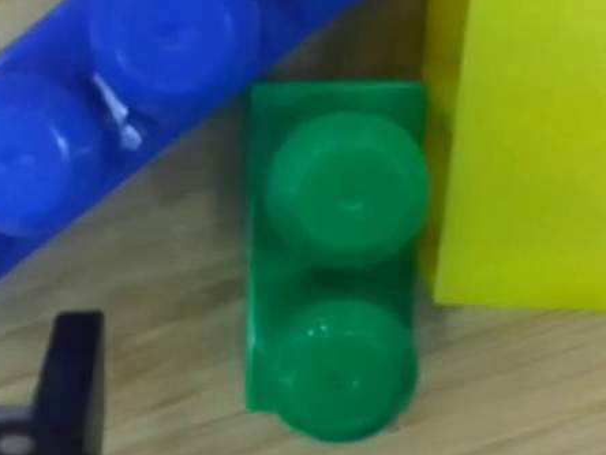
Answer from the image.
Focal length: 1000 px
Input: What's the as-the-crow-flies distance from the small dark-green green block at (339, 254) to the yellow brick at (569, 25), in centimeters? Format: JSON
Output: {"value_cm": 5.1}
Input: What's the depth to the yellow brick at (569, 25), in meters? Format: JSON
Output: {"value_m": 0.163}
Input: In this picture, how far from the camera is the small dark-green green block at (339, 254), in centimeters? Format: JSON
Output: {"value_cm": 16.5}
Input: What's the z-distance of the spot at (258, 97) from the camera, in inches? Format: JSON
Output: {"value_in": 6.9}
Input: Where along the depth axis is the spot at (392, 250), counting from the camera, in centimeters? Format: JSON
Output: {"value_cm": 16.7}
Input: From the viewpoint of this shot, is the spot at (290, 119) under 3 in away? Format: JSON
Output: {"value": false}
